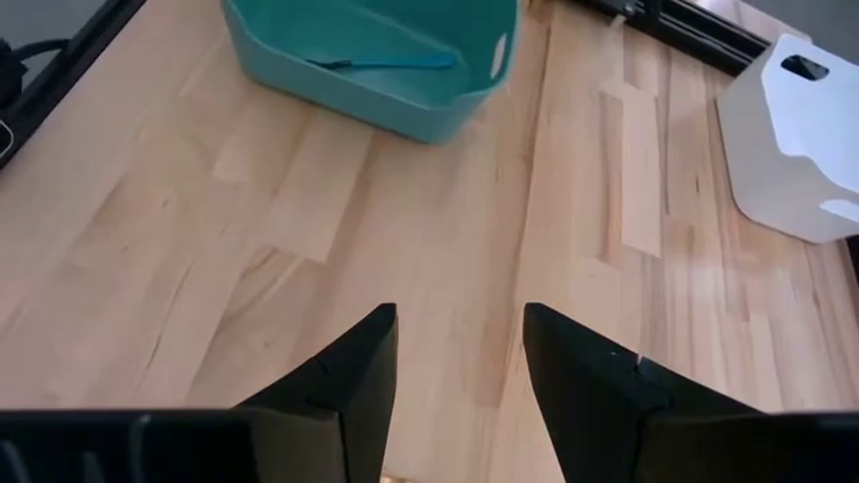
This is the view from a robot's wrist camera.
Q1. The teal tray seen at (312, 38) — left of the gripper or not? True or false?
A1. true

Q2. How far ahead along the tool axis is the teal tray from the TCP, in inches? Digits only.
A2. 12.0

